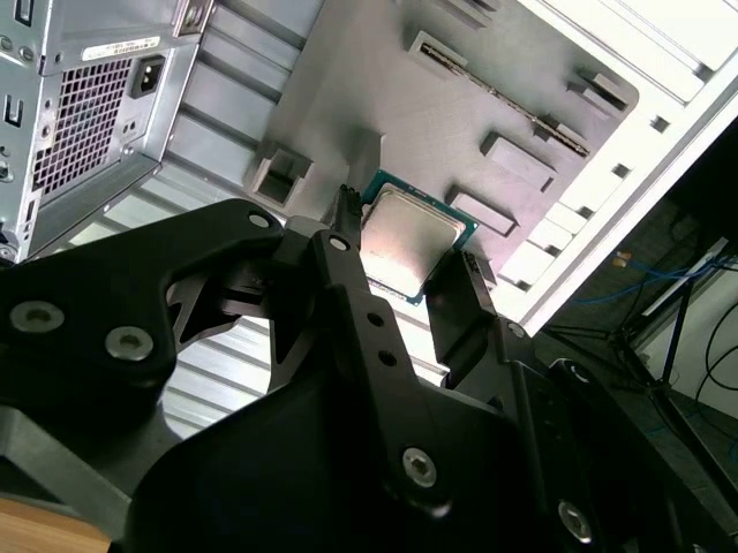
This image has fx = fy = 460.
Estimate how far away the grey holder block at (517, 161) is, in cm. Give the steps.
Physical size: about 6.0 cm
Endpoints: (484, 140), (550, 182)
Size in pixels = sqrt((550 - 484)^2 + (182 - 140)^2) = 78 px
Distance from the camera = focal length * physical size / size in pixels = 460 * 6.0 / 78 = 35.4 cm
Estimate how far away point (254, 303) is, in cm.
10.8
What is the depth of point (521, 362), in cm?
10.8
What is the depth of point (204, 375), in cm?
46.2
